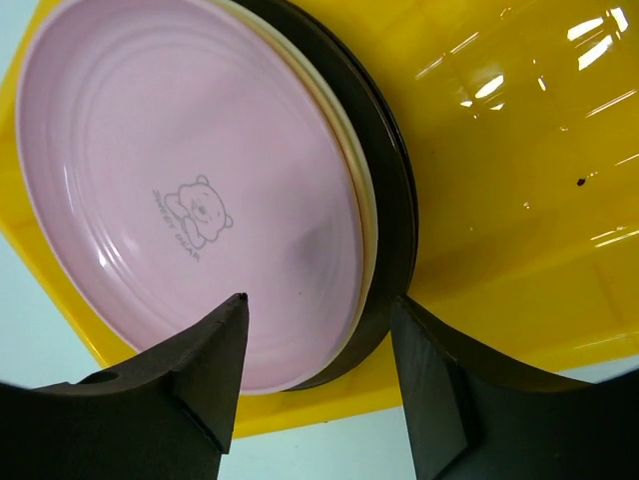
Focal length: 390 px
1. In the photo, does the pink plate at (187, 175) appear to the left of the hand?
yes
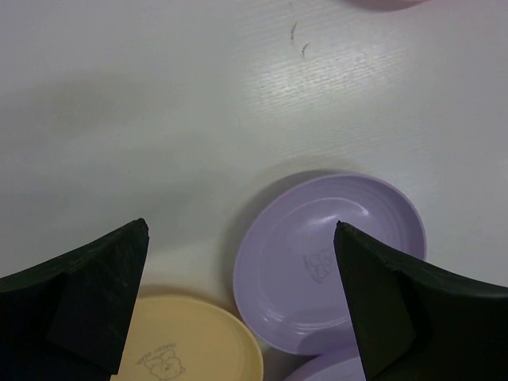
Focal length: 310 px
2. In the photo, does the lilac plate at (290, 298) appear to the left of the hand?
no
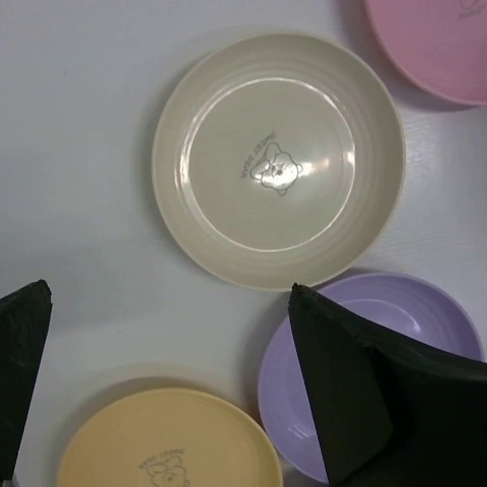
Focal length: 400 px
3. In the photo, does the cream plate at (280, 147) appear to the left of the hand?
no
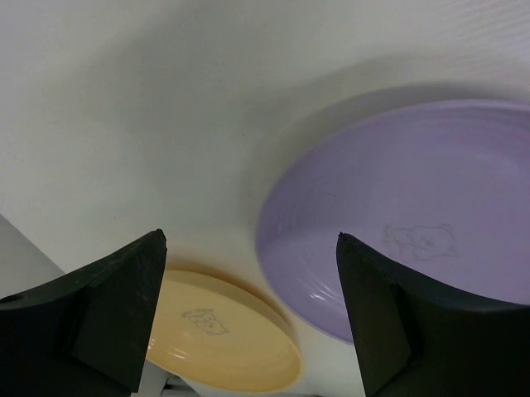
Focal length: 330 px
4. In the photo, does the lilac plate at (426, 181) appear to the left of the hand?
no
